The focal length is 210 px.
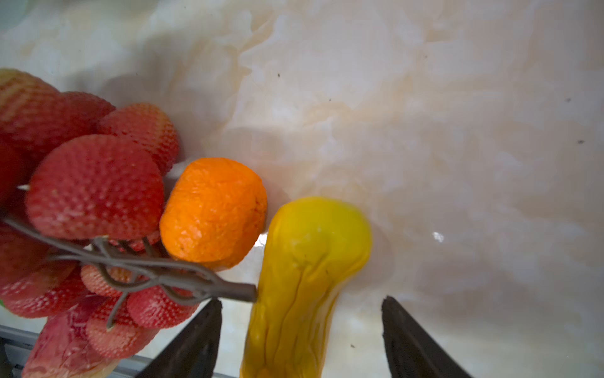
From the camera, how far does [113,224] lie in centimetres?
8.1

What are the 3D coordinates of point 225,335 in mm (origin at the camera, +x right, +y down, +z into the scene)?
(-52, 95, 148)

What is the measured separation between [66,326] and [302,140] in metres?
0.199

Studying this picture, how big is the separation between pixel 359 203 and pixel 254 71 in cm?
8.4

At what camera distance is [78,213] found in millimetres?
74

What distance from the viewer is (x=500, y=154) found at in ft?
0.294

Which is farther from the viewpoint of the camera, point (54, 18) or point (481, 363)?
point (54, 18)

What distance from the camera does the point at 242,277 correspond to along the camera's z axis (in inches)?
5.35

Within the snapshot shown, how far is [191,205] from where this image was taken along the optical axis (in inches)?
3.37

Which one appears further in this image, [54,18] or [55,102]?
[54,18]

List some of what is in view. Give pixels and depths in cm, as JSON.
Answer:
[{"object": "small orange plastic ball", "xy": [212, 209], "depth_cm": 8.5}, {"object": "orange-yellow plastic gourd", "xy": [314, 249], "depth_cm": 8.1}]

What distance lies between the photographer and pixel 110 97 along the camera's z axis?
0.455 ft

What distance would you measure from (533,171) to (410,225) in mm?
52

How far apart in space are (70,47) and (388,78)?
0.201 m

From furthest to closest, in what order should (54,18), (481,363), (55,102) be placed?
1. (54,18)
2. (481,363)
3. (55,102)

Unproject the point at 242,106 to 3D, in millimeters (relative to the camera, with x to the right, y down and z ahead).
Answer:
(-32, -42, 116)

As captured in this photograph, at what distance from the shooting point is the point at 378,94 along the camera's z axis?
3.85 inches

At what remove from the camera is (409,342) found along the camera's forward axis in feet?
0.230
